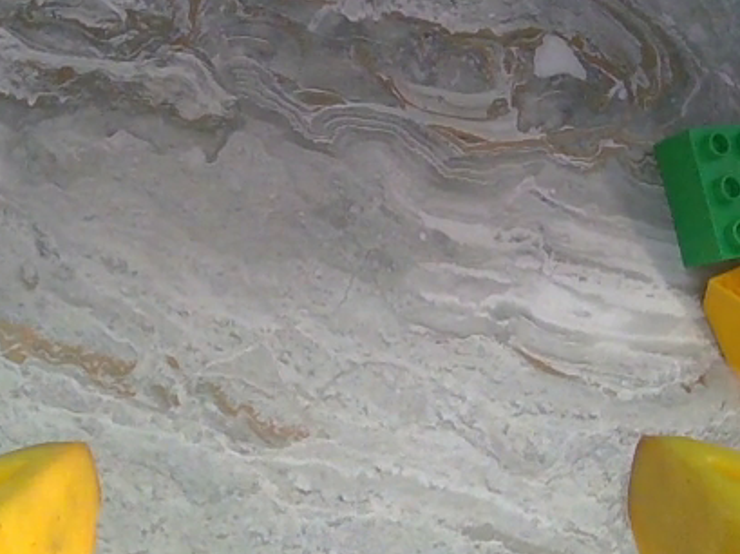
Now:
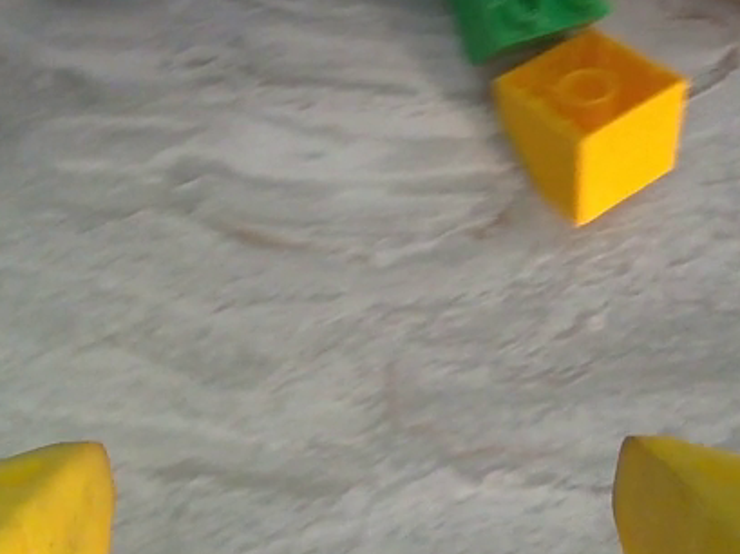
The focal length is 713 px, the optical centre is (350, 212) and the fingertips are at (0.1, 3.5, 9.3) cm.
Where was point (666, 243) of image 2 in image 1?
out of view
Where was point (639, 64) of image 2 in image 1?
out of view
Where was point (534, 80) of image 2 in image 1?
[734, 284]
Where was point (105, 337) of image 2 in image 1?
[443, 422]
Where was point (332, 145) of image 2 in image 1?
[596, 309]
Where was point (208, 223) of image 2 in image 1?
[515, 351]
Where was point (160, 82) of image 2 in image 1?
[493, 248]
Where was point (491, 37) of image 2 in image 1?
[719, 251]
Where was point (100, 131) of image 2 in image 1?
[454, 275]
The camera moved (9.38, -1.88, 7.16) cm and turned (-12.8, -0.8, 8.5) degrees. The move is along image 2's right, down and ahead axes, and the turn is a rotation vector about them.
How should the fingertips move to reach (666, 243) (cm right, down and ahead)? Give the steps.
Match in image 1: out of view, so can't triangulate
Depth: about 19.5 cm
Right of the camera = (x - centre x) * depth / focal length = (666 - 350) * 19.5 / 713 = 8.6 cm
Down from the camera = (y - centre y) * depth / focal length = (243 - 212) * 19.5 / 713 = 0.8 cm
Offset = (right, down, depth) - fingertips = (8.6, 0.8, 19.5) - (0.1, 3.5, 9.3) = (8.5, -2.7, 10.2) cm
If I closed now, would that point be between the fingertips? no
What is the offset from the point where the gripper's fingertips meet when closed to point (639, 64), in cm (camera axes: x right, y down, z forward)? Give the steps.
Match in image 1: out of view, so can't triangulate
Depth: about 16.9 cm
Right of the camera = (x - centre x) * depth / focal length = (639 - 350) * 16.9 / 713 = 6.9 cm
Down from the camera = (y - centre y) * depth / focal length = (64 - 212) * 16.9 / 713 = -3.5 cm
Offset = (right, down, depth) - fingertips = (6.9, -3.5, 16.9) - (0.1, 3.5, 9.3) = (6.8, -7.0, 7.6) cm
If I closed now, would that point be between the fingertips? no
